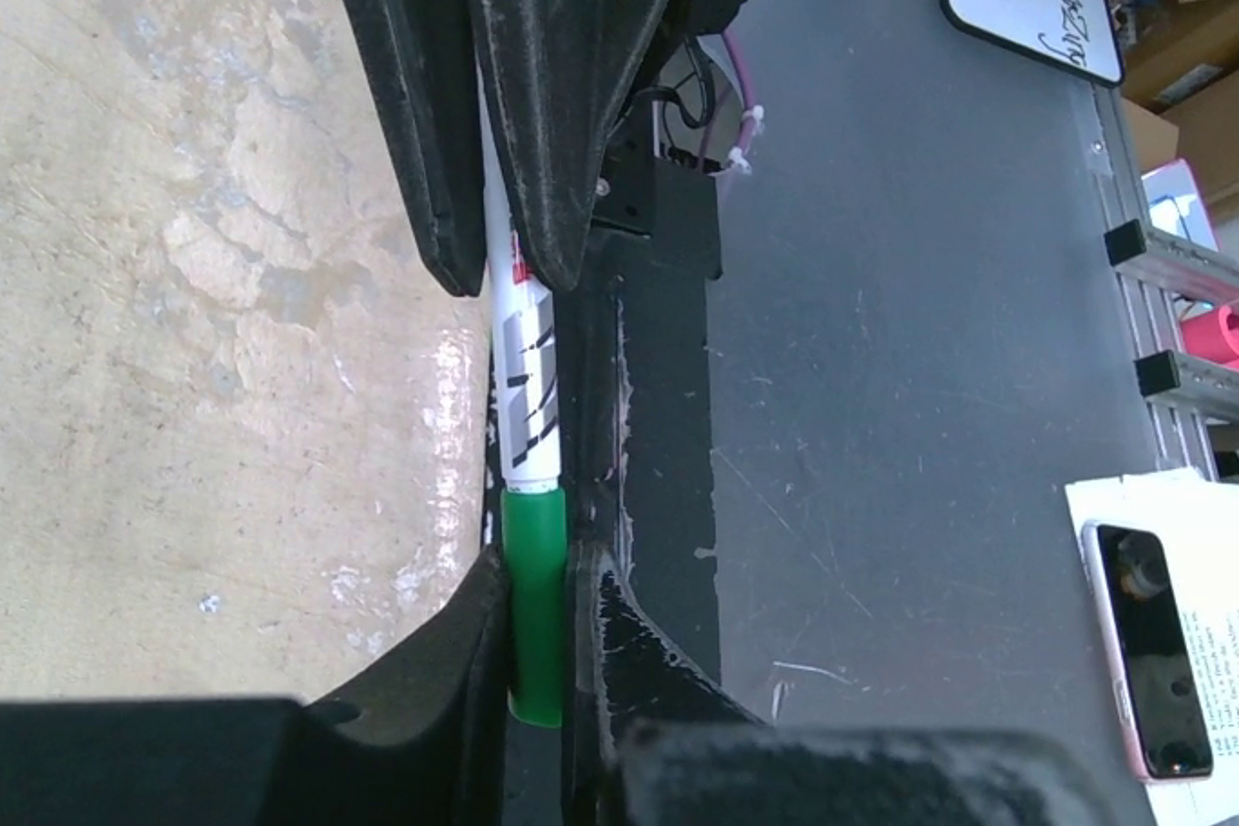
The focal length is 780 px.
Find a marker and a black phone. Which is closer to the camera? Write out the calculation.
Marker: at (535, 522), depth ≈ 13.0 cm
Black phone: at (1125, 571), depth ≈ 49.4 cm
Comparison: 13.0 < 49.4
Closer to the camera: marker
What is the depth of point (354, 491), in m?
0.300
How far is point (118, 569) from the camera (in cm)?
25.7
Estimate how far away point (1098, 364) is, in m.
0.569
